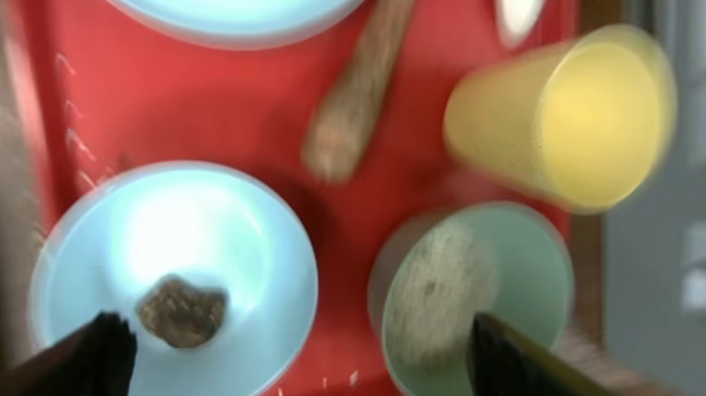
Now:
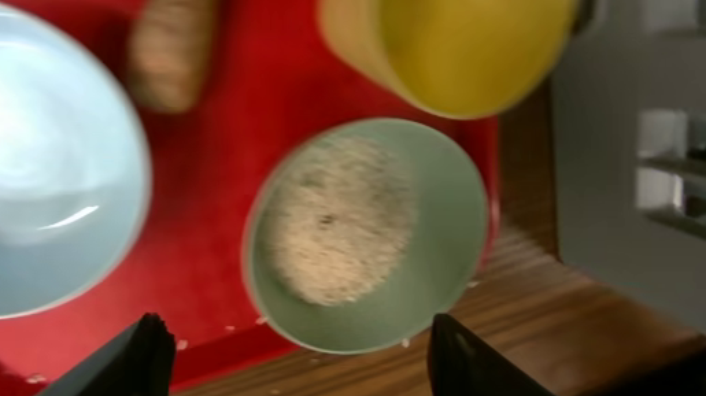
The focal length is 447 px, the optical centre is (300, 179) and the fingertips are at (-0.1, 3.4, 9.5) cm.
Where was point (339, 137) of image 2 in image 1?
[452, 218]
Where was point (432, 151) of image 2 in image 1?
[522, 238]
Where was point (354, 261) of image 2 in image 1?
[447, 326]
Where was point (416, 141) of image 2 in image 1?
[509, 228]
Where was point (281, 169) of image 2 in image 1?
[403, 237]
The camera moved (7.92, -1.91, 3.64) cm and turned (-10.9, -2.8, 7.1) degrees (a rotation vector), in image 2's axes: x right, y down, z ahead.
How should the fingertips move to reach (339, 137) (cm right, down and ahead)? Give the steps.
In image 1: (452, 218)
Lens distortion: small
Without the rotation = (452, 218) rotated by (10.9, 2.8, -7.1) degrees = (476, 112)
Parallax in x = 476 - 339 = 137 px
Pixels from centre = 476 - 300 = 176 px
Depth = (focal length · move right - pixels from centre · move ahead) / parallax = (447 · 7.92 - 176 · 3.64) / 137 = (3540.24 - 640.64) / 137 = 2899.6 / 137 = 21.2 cm
Right of the camera = (x - centre x) · depth / focal length = (339 - 300) · 21.2 / 447 = 1.8 cm
Down from the camera = (y - centre y) · depth / focal length = (137 - 179) · 21.2 / 447 = -2.0 cm
Offset = (right, down, depth) - fingertips = (1.8, -2.0, 21.2) - (-0.1, 3.4, 9.5) = (1.9, -5.4, 11.7) cm
Between the fingers? no
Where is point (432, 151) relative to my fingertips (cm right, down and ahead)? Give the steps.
In image 1: (522, 238)
Lens distortion: small
Without the rotation = (522, 238) rotated by (10.9, 2.8, -7.1) degrees = (550, 123)
Parallax in x = 550 - 432 = 118 px
Pixels from centre = 550 - 300 = 250 px
Depth = (focal length · move right - pixels from centre · move ahead) / parallax = (447 · 7.92 - 250 · 3.64) / 118 = (3540.24 - 910) / 118 = 2630.24 / 118 = 22.3 cm
Right of the camera = (x - centre x) · depth / focal length = (432 - 300) · 22.3 / 447 = 6.6 cm
Down from the camera = (y - centre y) · depth / focal length = (151 - 179) · 22.3 / 447 = -1.4 cm
Offset = (right, down, depth) - fingertips = (6.6, -1.4, 22.3) - (-0.1, 3.4, 9.5) = (6.7, -4.8, 12.8) cm
Between the fingers? no
